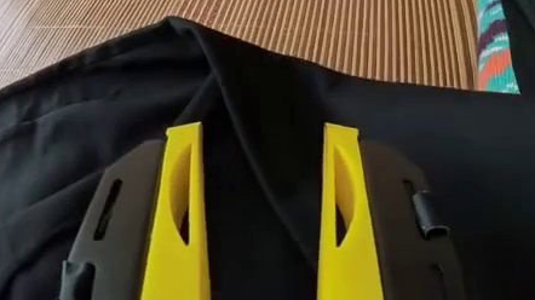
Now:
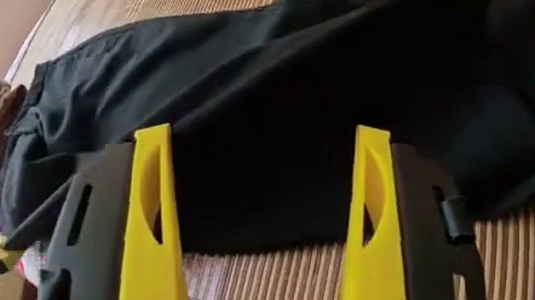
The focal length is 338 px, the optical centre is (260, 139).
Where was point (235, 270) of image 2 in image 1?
hidden
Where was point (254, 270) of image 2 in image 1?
hidden
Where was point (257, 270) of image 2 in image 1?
hidden
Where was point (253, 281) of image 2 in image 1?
hidden
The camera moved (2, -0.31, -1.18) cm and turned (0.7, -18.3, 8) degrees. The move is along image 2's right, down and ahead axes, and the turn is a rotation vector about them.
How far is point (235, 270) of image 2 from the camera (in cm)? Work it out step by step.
In image 1: hidden, so can't triangulate
Depth by eye: about 27.7 cm
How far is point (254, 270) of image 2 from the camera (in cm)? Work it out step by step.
In image 1: hidden, so can't triangulate
Depth by eye: about 26.9 cm
